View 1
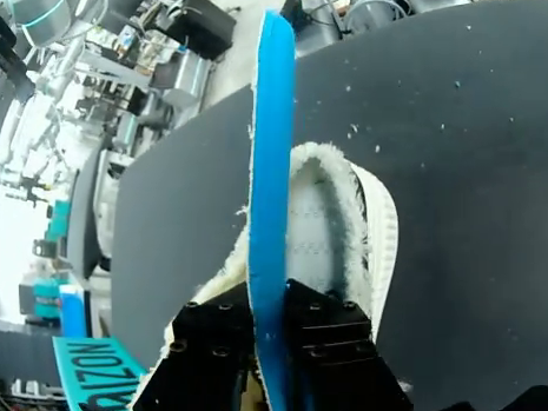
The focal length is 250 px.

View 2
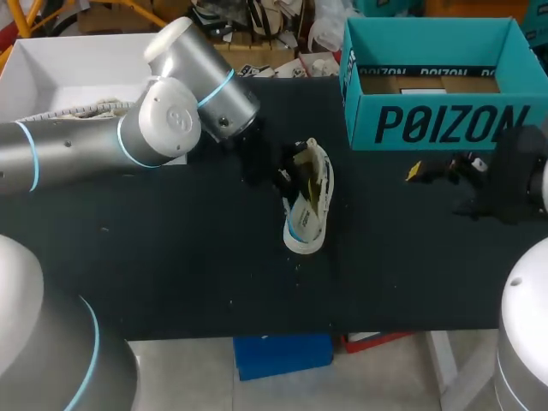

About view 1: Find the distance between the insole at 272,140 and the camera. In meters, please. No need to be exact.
0.09 m
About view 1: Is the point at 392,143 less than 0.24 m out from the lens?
yes
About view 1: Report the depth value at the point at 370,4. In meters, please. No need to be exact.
0.64 m
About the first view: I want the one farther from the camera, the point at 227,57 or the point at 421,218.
the point at 227,57
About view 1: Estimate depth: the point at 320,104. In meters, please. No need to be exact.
0.19 m
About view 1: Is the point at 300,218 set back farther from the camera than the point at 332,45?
no
